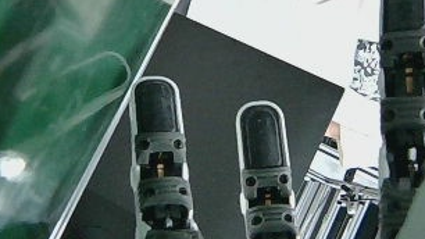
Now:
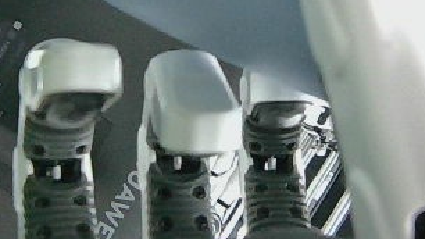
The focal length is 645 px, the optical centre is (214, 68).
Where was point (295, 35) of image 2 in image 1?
out of view
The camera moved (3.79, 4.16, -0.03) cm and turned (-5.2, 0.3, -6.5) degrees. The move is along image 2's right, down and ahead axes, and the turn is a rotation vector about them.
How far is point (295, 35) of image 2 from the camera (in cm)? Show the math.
Match in image 1: out of view, so can't triangulate
Depth by eye: about 11.4 cm
